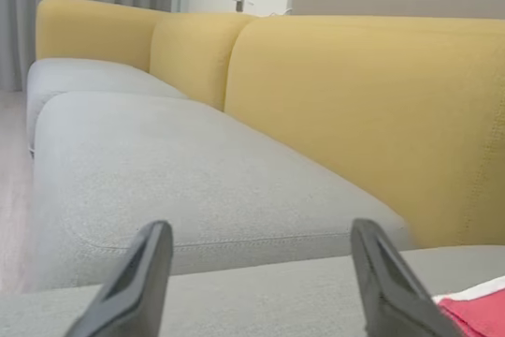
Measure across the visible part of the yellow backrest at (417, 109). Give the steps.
Physical size ≈ 42.2 cm
Edge pixels: (414, 235), (420, 17)
Size in the image = √((420 - 414)² + (235 - 17)²) = 218 px
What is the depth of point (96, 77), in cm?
179.3
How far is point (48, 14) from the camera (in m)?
2.404
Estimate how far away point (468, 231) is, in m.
0.750
